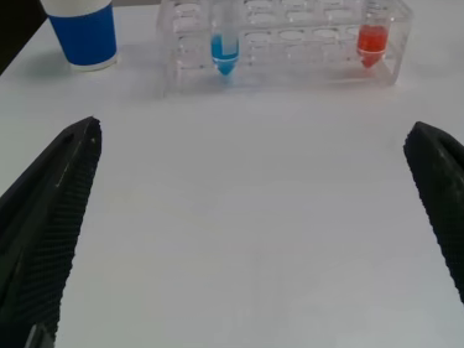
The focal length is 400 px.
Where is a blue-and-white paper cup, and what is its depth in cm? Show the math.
Pixel: (76, 17)
Edge pixels: (51, 23), (113, 18)
Apparent size = √((113 - 51)² + (23 - 18)²) = 62 px
True size ≈ 6.4 cm
Distance from the camera = focal length · true size / apparent size = 400 · 6.4 / 62 = 41.3 cm
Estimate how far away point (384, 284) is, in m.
0.242
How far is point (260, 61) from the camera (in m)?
0.406
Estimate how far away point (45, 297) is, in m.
0.078
